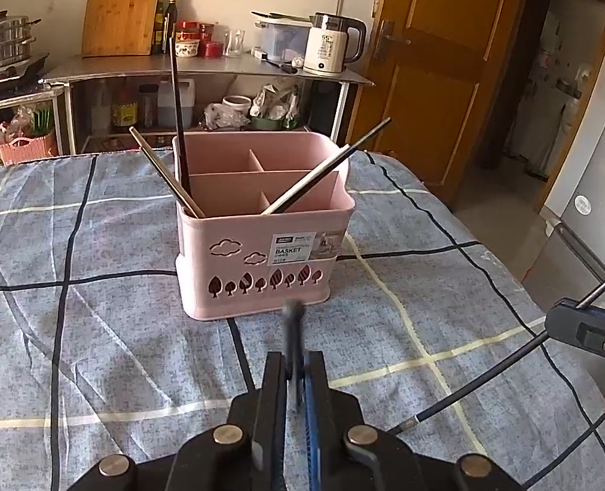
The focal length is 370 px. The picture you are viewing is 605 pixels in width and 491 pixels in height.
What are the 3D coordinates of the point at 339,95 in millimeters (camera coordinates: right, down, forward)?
(146, -588, 1349)

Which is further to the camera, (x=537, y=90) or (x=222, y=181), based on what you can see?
(x=537, y=90)

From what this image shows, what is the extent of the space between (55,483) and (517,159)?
3971 millimetres

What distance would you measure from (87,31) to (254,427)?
168.4 cm

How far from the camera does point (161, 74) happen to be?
1085 millimetres

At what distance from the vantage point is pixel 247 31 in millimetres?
1455

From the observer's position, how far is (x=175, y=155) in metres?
0.277

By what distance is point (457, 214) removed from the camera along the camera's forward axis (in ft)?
7.186

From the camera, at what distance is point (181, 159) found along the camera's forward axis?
276mm

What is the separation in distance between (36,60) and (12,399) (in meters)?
1.347

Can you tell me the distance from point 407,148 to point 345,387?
5.341ft

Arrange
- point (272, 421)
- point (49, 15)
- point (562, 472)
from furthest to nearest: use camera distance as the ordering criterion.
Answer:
point (49, 15) > point (562, 472) > point (272, 421)

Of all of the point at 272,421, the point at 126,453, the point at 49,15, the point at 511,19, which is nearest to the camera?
the point at 272,421

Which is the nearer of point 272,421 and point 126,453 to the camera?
point 272,421

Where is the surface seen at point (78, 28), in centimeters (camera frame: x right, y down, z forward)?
(-95.4, -95.6, 116.5)

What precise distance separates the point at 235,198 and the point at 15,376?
0.829 feet

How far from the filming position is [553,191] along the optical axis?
2448 millimetres

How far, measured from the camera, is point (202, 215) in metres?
0.284

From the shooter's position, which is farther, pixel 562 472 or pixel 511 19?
pixel 511 19

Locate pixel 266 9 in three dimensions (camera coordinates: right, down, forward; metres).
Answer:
(-0.156, -1.076, 1.419)

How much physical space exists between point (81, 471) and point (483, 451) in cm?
32.3

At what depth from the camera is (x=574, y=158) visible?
2197 mm

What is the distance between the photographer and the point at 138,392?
0.829 feet
